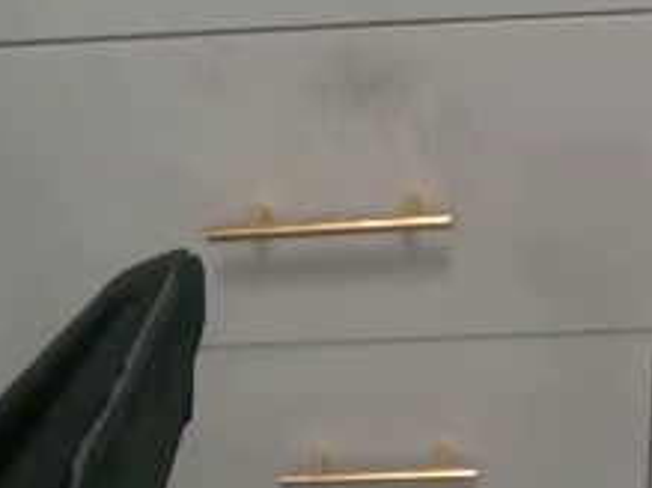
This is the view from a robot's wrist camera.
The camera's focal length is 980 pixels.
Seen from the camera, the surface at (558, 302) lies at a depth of 26.6 in.
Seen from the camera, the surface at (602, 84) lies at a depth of 22.5 in.
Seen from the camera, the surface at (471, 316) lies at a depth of 27.3 in.
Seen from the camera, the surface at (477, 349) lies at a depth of 28.0 in.
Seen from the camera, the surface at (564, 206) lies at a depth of 24.7 in.
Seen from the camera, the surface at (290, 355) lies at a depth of 29.2 in.
